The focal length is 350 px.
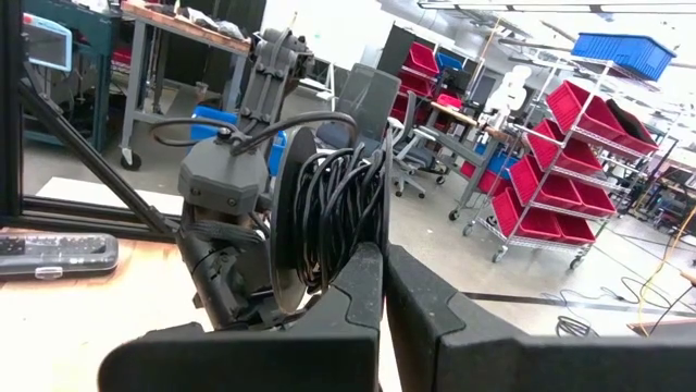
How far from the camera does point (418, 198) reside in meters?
3.892

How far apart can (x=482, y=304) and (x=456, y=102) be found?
2.711m

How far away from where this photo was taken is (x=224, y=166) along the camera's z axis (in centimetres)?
26.4

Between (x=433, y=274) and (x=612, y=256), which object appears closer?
(x=433, y=274)

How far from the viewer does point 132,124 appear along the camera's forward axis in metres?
2.200

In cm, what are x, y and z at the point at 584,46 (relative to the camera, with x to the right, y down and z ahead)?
(186.3, -120.2, 276.7)

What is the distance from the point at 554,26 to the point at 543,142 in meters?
2.622

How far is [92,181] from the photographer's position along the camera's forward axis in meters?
2.024

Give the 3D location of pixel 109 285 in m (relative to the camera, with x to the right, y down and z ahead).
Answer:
(-0.354, 0.129, 0.512)

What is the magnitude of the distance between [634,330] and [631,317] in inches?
9.33

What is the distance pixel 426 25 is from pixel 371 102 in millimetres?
3031

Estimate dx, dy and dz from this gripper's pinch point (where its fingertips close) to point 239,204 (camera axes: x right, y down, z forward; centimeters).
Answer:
(-9.3, -1.4, 15.3)

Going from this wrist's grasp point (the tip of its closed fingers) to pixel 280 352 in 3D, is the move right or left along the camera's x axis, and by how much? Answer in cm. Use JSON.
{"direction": "left", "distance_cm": 1.7}

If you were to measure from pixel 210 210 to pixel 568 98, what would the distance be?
318.0 centimetres

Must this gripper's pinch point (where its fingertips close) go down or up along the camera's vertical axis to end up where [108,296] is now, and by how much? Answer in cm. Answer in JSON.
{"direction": "down", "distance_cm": 12.2}

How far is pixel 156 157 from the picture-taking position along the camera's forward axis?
2.545 metres

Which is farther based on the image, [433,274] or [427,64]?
[427,64]

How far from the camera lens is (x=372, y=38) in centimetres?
489.4

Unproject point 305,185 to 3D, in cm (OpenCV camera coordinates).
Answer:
(-1.7, -0.4, 12.9)

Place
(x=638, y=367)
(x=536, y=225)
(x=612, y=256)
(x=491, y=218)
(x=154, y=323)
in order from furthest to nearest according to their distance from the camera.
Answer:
1. (x=612, y=256)
2. (x=491, y=218)
3. (x=536, y=225)
4. (x=154, y=323)
5. (x=638, y=367)

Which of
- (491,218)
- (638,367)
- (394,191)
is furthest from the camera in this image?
(394,191)

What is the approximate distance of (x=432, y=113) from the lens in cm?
431.0

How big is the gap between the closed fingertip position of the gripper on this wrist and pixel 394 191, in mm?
3741

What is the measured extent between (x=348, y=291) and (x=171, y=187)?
2.459 meters

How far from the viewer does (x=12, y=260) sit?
1.506 feet

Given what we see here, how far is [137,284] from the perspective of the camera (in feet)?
1.747

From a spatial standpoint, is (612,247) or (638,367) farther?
(612,247)
